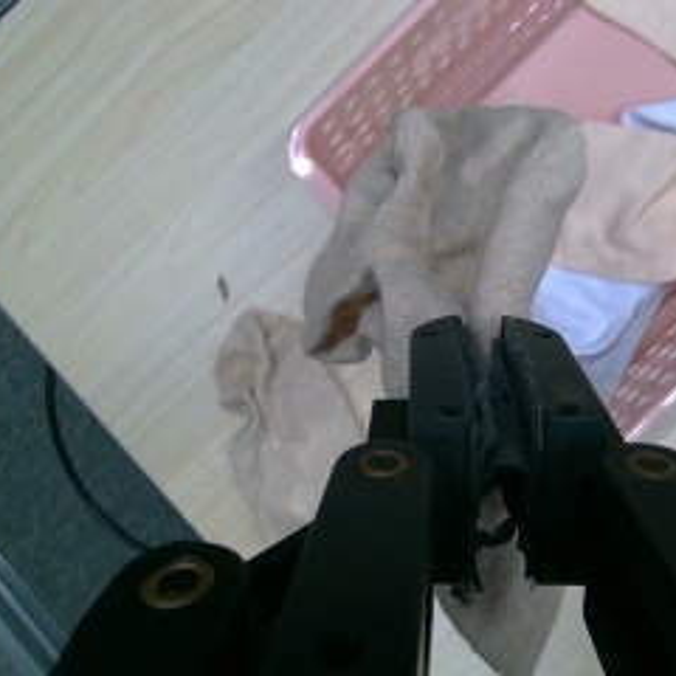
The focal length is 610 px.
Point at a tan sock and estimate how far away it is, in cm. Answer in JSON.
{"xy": [637, 226], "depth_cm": 32.9}
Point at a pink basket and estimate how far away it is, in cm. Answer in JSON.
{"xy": [471, 52], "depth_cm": 35.0}
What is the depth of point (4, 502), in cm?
102.6
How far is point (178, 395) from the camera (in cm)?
37.0
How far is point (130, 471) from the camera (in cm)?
101.4
